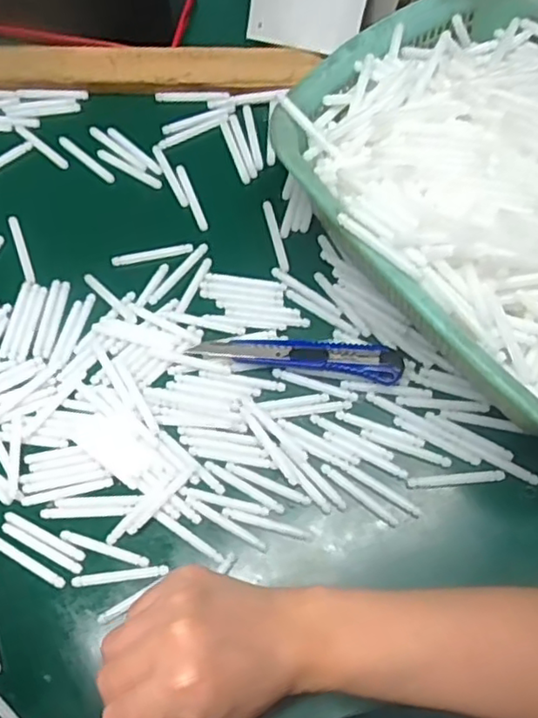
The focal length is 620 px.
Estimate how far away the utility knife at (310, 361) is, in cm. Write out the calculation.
Opposite edges: (194, 347), (402, 373)
Real size parallel to the image plane: about 13.9 cm
Size in the image = sqrt((402 - 194)^2 + (373 - 347)^2) = 210 px
Depth = focal length * real size / size in the image = 620 * 13.9 / 210 = 41.0 cm
